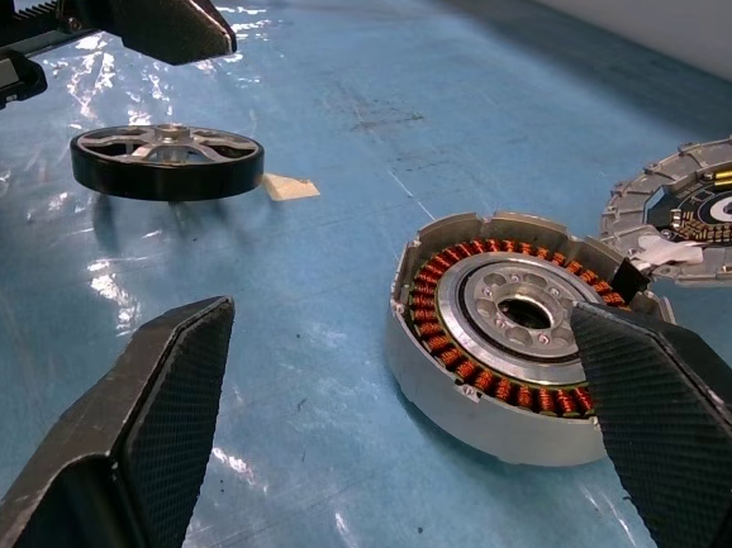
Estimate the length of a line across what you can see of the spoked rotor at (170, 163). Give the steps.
Physical span ≈ 7.5 cm
Opposite edges: (72, 163), (264, 163)
Span in the image = 264 - 72 = 192 px
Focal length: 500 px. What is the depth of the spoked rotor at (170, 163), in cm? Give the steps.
Distance = focal length × physical span / span in the image = 500 × 7.5 / 192 = 19.5 cm
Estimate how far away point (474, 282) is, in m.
0.16
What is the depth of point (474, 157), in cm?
28.8
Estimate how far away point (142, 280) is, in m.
0.19
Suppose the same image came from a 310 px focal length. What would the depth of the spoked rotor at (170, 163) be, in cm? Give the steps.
Distance = focal length × physical span / span in the image = 310 × 7.5 / 192 = 12.1 cm
